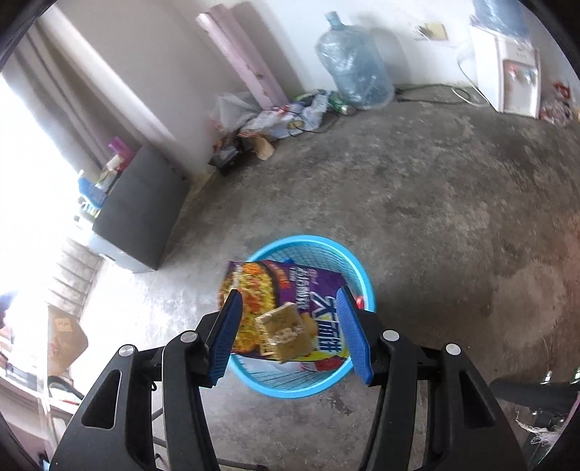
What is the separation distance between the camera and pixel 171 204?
1.09 meters

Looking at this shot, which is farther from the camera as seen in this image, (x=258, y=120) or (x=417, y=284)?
(x=258, y=120)

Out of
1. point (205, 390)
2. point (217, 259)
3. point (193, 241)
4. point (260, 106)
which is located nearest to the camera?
point (205, 390)

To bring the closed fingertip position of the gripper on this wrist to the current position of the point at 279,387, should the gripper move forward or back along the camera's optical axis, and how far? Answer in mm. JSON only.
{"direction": "forward", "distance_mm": 125}

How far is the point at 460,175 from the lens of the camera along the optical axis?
0.47m

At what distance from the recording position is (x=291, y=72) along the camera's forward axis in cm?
99.6

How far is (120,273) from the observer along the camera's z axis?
3.956 feet

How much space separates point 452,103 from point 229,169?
1105mm

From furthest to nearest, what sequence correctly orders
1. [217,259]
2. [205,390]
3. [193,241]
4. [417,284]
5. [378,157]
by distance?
[193,241], [217,259], [378,157], [205,390], [417,284]

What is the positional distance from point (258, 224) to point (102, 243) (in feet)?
2.46

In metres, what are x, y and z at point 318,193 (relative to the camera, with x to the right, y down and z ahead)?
(0.092, -0.144, 0.688)

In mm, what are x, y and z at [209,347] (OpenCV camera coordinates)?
(-29, 40, 72)

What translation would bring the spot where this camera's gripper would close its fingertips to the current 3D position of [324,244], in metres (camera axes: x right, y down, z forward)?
(0.050, -0.030, 0.195)

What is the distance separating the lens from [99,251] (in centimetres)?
83.6

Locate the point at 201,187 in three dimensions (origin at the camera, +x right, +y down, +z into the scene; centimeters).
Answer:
(-48.3, -28.8, 114.4)

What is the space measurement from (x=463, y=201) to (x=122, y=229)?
1256 millimetres

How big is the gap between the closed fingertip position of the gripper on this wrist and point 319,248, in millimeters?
217

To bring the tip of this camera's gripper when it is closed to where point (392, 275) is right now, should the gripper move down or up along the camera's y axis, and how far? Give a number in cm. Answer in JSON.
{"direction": "down", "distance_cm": 4.2}

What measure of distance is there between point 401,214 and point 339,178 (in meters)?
0.24

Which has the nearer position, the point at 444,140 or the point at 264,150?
the point at 444,140

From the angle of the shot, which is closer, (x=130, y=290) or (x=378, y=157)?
(x=378, y=157)

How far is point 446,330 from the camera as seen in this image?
1.091ft

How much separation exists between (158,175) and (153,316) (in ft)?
2.37

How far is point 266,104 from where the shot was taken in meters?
1.07

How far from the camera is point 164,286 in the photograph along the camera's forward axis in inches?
33.25

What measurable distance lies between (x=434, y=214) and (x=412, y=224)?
0.07 m

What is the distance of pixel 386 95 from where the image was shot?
0.77 metres
